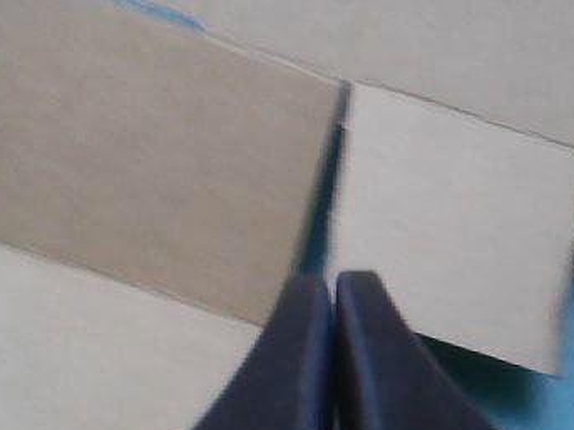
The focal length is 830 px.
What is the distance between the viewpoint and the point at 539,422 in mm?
314

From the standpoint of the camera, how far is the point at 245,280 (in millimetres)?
357

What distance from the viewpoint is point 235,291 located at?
35.6 centimetres

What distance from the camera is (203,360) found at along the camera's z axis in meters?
0.335

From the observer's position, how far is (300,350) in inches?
3.77

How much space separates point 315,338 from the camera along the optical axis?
0.098 meters

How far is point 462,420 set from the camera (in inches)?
3.18

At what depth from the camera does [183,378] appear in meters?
0.331

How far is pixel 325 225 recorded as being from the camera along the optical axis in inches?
14.44

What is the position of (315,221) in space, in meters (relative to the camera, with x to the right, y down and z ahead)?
(0.013, 0.003, 0.366)

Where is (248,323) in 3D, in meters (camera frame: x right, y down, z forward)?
(-0.015, 0.044, 0.345)

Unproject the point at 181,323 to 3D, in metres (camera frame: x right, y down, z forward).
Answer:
(-0.042, 0.043, 0.344)
